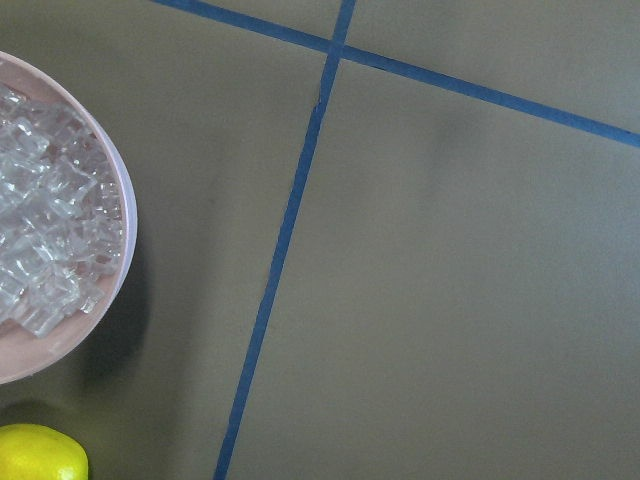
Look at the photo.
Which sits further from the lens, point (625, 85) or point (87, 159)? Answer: Point (625, 85).
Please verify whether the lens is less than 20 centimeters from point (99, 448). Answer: No.
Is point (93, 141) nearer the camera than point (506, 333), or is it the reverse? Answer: Point (93, 141).
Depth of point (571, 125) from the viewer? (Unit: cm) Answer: 37.0 centimeters.
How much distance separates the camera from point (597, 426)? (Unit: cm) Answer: 40.1 centimeters.
